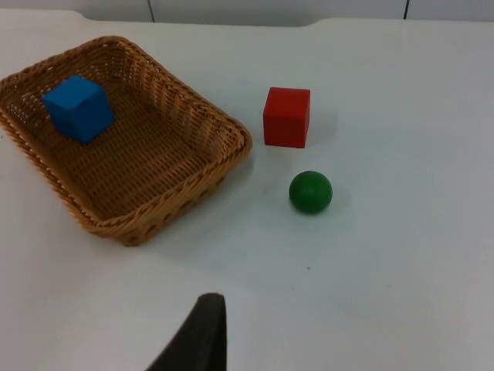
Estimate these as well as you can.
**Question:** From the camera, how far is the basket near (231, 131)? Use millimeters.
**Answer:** about 482 mm

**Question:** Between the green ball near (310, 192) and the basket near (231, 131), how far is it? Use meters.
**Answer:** about 0.103 m

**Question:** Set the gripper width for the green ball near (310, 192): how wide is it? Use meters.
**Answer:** about 0.042 m

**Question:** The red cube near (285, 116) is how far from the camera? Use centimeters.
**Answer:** about 51.0 cm

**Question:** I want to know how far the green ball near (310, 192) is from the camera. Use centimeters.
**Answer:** about 45.7 cm

